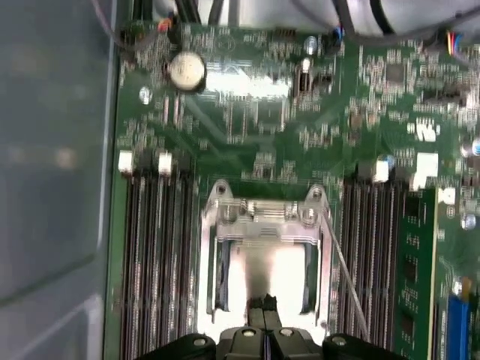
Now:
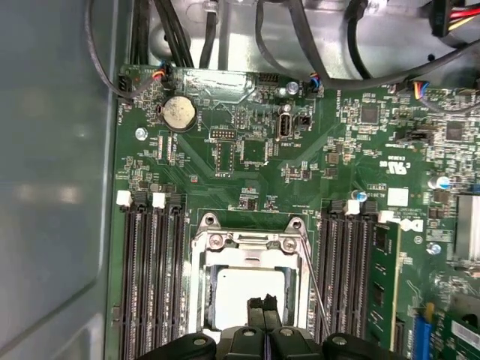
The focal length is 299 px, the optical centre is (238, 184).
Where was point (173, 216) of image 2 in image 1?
[181, 185]
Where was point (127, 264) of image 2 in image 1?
[130, 239]
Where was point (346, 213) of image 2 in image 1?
[374, 179]
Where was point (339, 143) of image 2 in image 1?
[362, 105]
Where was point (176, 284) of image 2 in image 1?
[184, 260]
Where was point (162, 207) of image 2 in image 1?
[168, 175]
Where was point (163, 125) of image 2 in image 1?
[169, 86]
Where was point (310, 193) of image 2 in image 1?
[332, 159]
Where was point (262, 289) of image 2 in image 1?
[279, 266]
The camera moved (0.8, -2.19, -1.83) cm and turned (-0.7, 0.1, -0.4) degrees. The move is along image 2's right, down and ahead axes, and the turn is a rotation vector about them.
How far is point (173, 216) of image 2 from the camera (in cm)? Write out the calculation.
Same point in image 1: (181, 185)
Lens distortion: small
Corrected for the turn = (181, 185) rotated by (0.7, -0.1, 0.4) degrees = (180, 181)
Parallax in y = 181 − 216 = -35 px
Pixels from centre = 181 − 184 = -3 px
Depth = (focal length × move down − pixels from centre × move ahead) / parallax = (299 × (-2.19) − (-3) × (-1.83)) / (-35) = (-654.81 − 5.49) / (-35) = -660.3 / (-35) = 18.9 cm
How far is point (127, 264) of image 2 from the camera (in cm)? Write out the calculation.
Same point in image 1: (130, 239)
Lens distortion: small
Corrected for the turn = (130, 239) rotated by (0.7, -0.1, 0.4) degrees = (129, 235)
Parallax in y = 235 − 264 = -29 px
Pixels from centre = 235 − 184 = 51 px
Depth = (focal length × move down − pixels from centre × move ahead) / parallax = (299 × (-2.19) − 51 × (-1.83)) / (-29) = (-654.81 − (-93.33)) / (-29) = -561.48 / (-29) = 19.4 cm
